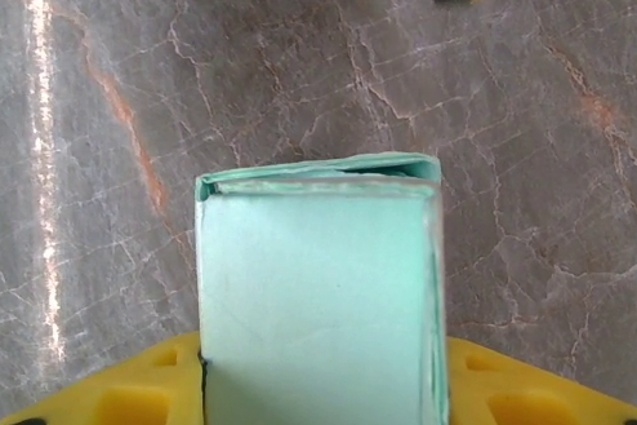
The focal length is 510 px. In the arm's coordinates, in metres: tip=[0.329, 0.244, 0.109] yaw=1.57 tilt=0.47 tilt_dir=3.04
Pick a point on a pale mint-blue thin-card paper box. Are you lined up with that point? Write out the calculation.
Pale mint-blue thin-card paper box: pixel (319, 253)
Where the gripper would land: (333, 365)
Gap right in the picture ≈ -0.003 m
Gap up in the picture ≈ 0.024 m
Picture right, in the arm's axes = (cos(yaw), sin(yaw)) = (cos(1.57), sin(1.57)) = (0.001, 1.000)
Picture up, in the arm's axes = (-sin(yaw), cos(yaw)) = (-1.000, 0.001)
Move = gap right · picture right + gap up · picture up = -0.003 · (0.001, 1.000) + 0.024 · (-1.000, 0.001) = (-0.024, -0.003) m
New position = tip + move = (0.329, 0.244) + (-0.024, -0.003) = (0.305, 0.241) m
Distance to move = √((-0.024)² + (-0.003)²) = 0.024 m
Lined up (within 0.02 m)? 0.024 ≥ 0.02, so no
